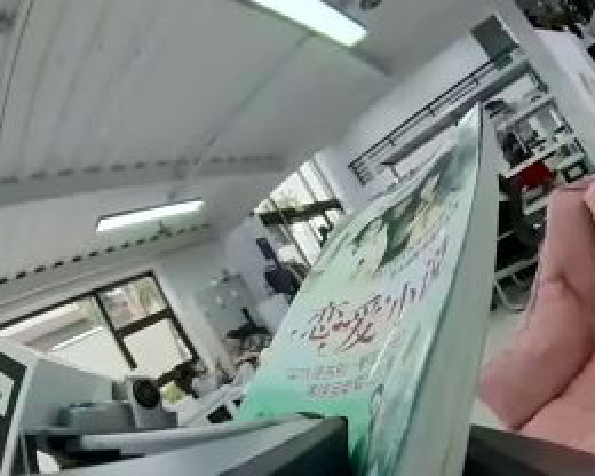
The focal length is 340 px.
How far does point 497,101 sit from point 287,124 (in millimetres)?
2323

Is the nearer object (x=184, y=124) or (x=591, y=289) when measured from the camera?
(x=591, y=289)

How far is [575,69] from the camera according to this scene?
3636mm

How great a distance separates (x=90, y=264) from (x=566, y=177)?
220.00 inches

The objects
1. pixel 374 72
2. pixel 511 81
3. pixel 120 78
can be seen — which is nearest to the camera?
pixel 120 78

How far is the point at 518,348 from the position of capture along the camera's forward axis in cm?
71.8

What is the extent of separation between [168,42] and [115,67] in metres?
0.38

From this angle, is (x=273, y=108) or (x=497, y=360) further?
(x=273, y=108)

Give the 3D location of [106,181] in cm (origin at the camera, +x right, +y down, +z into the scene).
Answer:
(-174.2, -50.3, 307.7)

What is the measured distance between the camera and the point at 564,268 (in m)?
0.77

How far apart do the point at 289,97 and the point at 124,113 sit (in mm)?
1585

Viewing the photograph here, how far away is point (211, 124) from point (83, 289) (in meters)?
2.75

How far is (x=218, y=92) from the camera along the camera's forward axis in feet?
9.51

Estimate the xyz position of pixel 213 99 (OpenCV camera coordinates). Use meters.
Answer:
(-0.756, -1.192, 2.969)

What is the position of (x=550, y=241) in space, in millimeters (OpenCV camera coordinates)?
(737, 5, 833)

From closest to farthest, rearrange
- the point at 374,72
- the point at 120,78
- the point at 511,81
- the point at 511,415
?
the point at 511,415 < the point at 120,78 < the point at 511,81 < the point at 374,72

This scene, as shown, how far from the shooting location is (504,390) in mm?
674

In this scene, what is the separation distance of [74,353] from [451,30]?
5687 millimetres

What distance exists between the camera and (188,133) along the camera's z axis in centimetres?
325.6

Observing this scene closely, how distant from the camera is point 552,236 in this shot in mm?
828

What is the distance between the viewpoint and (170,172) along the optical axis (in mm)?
3569

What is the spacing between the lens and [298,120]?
397.1 cm
